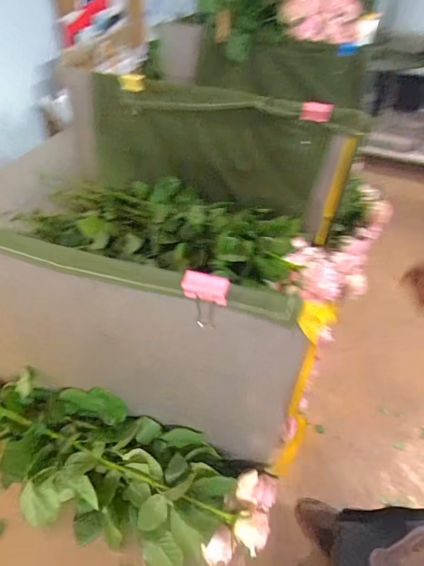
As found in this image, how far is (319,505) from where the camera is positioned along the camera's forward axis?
1184mm

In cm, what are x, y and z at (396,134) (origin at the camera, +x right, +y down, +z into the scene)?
(101.4, -81.4, 208.1)

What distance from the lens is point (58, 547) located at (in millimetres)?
494

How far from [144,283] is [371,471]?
1.358 metres

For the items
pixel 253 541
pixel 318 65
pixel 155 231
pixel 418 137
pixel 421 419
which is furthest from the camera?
pixel 418 137

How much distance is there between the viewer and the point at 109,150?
695 mm

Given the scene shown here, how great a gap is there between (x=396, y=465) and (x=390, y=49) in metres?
2.039

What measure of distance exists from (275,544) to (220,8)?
1.433 metres

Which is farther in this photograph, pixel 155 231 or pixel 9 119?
pixel 9 119

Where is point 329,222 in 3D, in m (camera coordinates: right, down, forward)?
(0.208, -0.107, 0.674)

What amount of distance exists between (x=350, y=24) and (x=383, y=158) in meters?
1.297

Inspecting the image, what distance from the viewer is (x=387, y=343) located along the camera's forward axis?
157.5 centimetres

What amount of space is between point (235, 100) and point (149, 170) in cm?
21.3

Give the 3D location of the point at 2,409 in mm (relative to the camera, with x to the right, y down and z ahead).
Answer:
(-317, 191, 575)

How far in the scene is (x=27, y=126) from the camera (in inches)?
53.83

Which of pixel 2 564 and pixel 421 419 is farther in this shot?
pixel 421 419

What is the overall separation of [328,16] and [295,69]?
176 mm

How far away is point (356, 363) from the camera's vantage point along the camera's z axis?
5.029 ft

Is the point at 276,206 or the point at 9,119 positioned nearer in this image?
the point at 276,206

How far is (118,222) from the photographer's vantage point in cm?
68.4

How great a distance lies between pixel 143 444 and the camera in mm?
519

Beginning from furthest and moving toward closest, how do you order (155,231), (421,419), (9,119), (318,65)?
(421,419) > (9,119) > (318,65) > (155,231)

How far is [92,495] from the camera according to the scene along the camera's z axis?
48.8 cm
